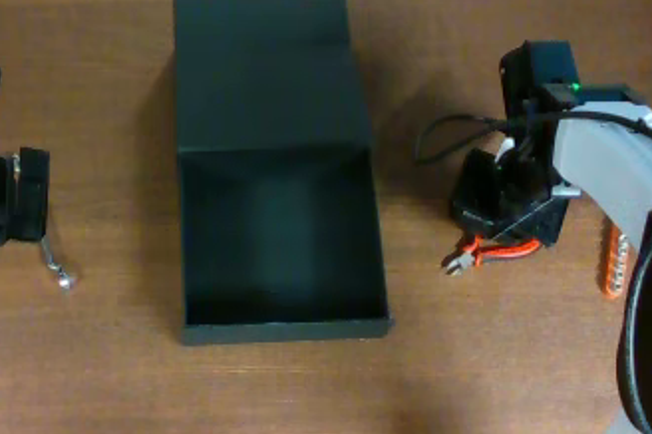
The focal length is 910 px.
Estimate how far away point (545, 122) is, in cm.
69.7
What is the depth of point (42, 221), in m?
0.642
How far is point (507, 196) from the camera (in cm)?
80.7
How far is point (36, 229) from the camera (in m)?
0.644
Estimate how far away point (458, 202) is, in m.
0.848
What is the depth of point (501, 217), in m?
0.839
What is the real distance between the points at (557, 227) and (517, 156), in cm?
14.6
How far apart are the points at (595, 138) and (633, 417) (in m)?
0.197
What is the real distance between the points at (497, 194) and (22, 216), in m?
0.431
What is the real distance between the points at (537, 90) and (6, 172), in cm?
41.2
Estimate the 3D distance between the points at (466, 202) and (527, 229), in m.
0.061
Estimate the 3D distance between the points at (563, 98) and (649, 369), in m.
0.241
